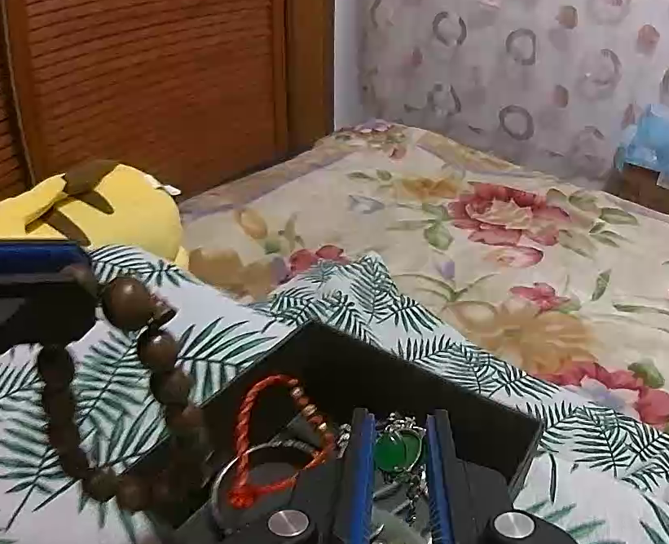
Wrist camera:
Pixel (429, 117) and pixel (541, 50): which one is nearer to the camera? pixel (541, 50)
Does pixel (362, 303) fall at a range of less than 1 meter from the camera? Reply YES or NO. YES
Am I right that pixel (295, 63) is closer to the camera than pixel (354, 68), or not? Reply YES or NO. YES
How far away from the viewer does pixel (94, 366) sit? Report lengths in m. 0.3 meters
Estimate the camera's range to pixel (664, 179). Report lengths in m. 1.4 meters
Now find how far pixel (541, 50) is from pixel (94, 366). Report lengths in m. 1.9 meters
